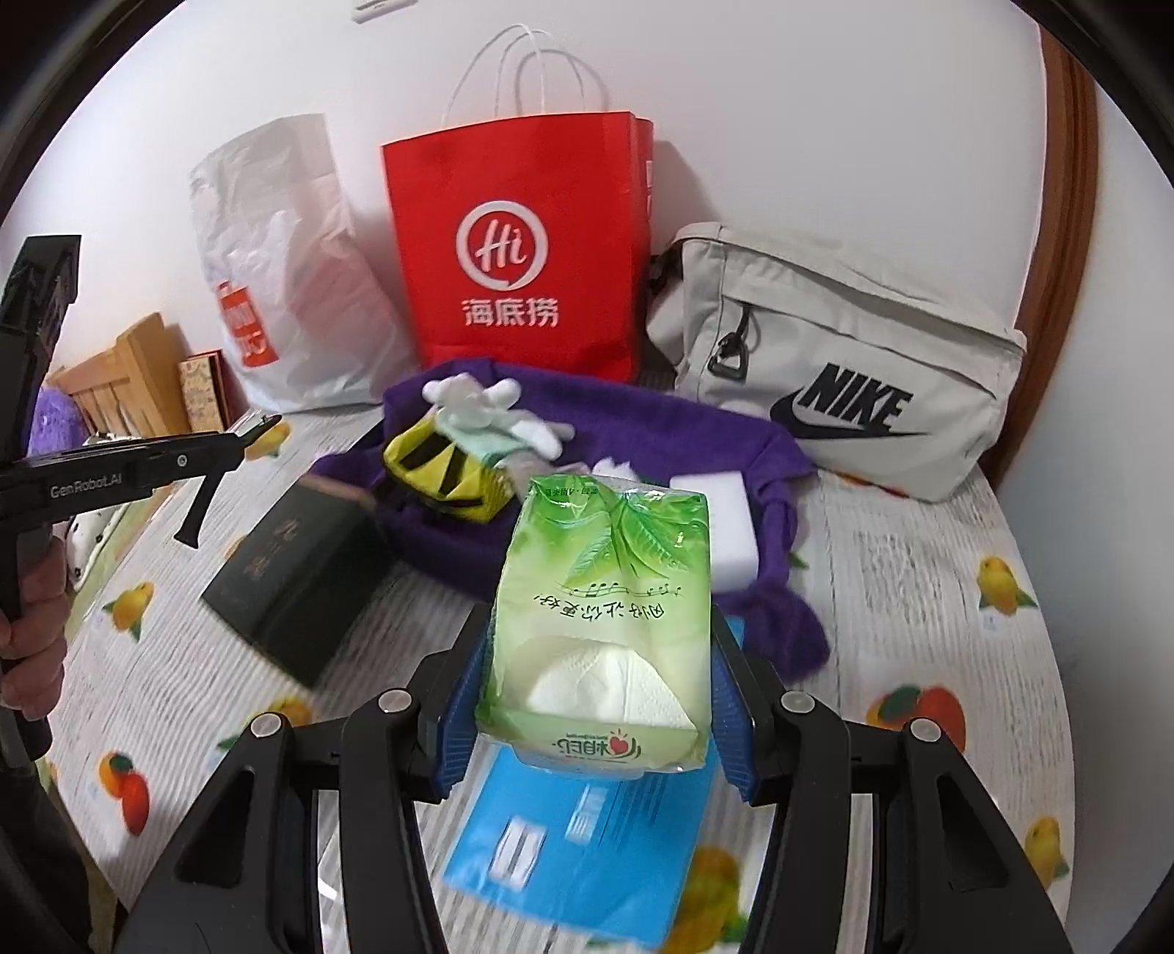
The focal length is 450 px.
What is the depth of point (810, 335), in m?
0.303
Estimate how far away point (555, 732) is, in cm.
8.7
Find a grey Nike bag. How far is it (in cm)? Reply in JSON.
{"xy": [890, 379], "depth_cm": 29.2}
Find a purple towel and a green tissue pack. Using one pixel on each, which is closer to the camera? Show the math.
Purple towel: pixel (666, 435), depth ≈ 37.9 cm
Green tissue pack: pixel (596, 680), depth ≈ 9.1 cm
Comparison: 9.1 < 37.9
Closer to the camera: green tissue pack
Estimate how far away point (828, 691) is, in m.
0.222
